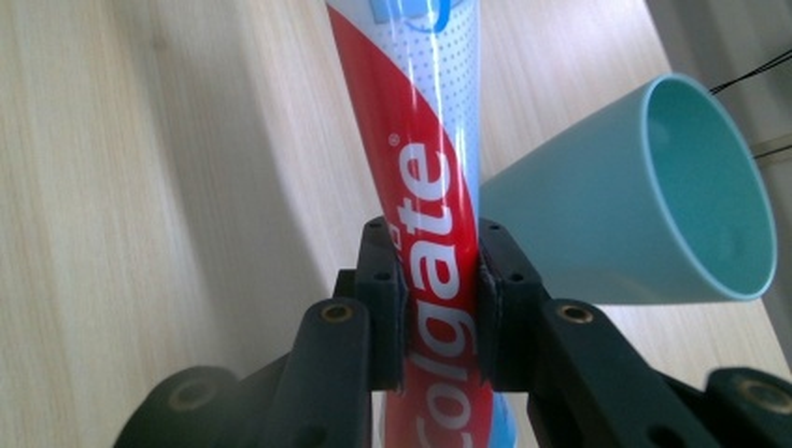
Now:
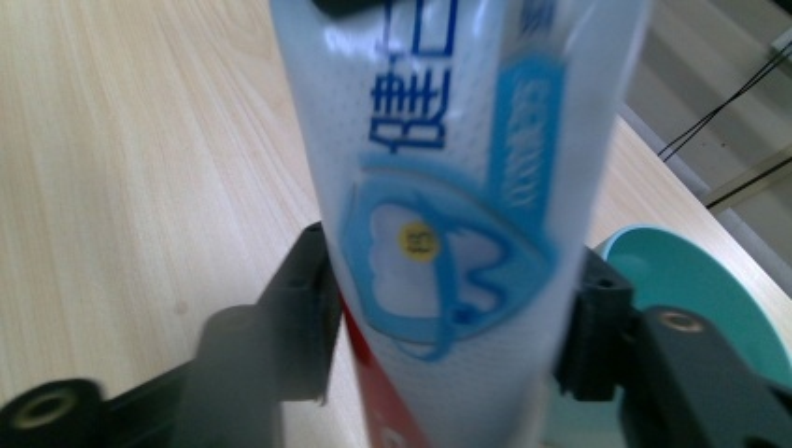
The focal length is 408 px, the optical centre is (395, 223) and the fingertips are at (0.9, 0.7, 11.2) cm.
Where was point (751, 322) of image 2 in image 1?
[748, 200]
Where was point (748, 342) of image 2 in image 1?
[737, 224]
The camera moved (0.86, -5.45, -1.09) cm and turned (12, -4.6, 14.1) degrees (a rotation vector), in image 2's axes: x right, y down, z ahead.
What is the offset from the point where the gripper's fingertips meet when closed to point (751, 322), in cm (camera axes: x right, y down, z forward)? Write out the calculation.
Match in image 1: (748, 200)
Lens distortion: small
With the camera's turn undone = (748, 200) rotated by (-12, 4.6, -14.1) degrees = (797, 191)
Disparity in y = 191 - 322 = -131 px
Pixels from centre = 191 - 223 = -32 px
Depth = (focal length × move down - pixels from centre × move ahead) / disparity = (408 × (-5.45) - (-32) × (-1.09)) / (-131) = (-2223.6 - 34.88) / (-131) = -2258.48 / (-131) = 17.2 cm
Right of the camera ≈ 15.2 cm
Down from the camera ≈ 4.2 cm
From the fingertips = (right, down, depth) - fingertips = (15.2, 4.2, 17.2) - (0.9, 0.7, 11.2) = (14.3, 3.5, 6.0) cm
If I closed now, would that point be between the fingertips? no
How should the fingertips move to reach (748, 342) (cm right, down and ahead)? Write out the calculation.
Match in image 1: (737, 224)
Lens distortion: small
With the camera's turn undone = (737, 224) rotated by (-12, 4.6, -14.1) degrees = (797, 218)
Disparity in y = 218 - 342 = -124 px
Pixels from centre = 218 - 223 = -5 px
Depth = (focal length × move down - pixels from centre × move ahead) / disparity = (408 × (-5.45) - (-5) × (-1.09)) / (-124) = (-2223.6 - 5.45) / (-124) = -2229.05 / (-124) = 18.0 cm
Right of the camera ≈ 15.8 cm
Down from the camera ≈ 5.3 cm
From the fingertips = (right, down, depth) - fingertips = (15.8, 5.3, 18.0) - (0.9, 0.7, 11.2) = (14.9, 4.6, 6.8) cm
If I closed now, would that point be between the fingertips? no
